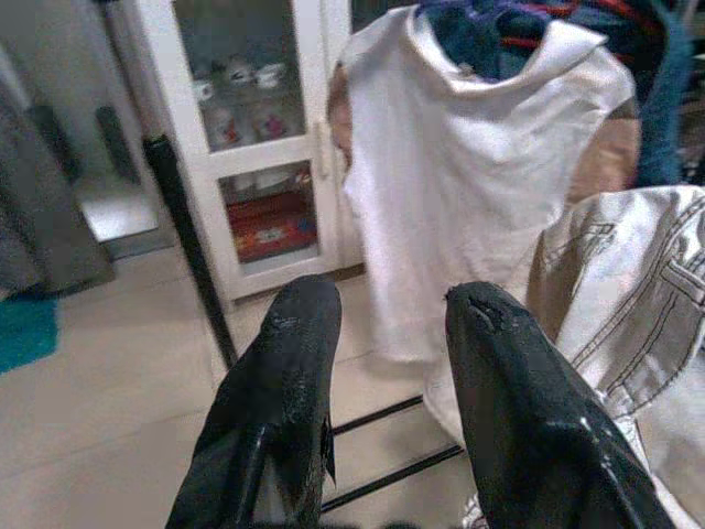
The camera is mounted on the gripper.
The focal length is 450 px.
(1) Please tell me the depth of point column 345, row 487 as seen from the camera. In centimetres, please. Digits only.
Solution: 85.7
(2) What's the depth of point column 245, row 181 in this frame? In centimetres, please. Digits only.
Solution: 114.0
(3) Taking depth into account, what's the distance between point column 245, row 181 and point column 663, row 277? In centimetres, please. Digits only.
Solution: 99.5
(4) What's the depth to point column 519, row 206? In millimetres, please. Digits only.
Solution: 581
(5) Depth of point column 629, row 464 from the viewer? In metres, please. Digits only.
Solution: 0.056
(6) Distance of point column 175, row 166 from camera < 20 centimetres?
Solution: no
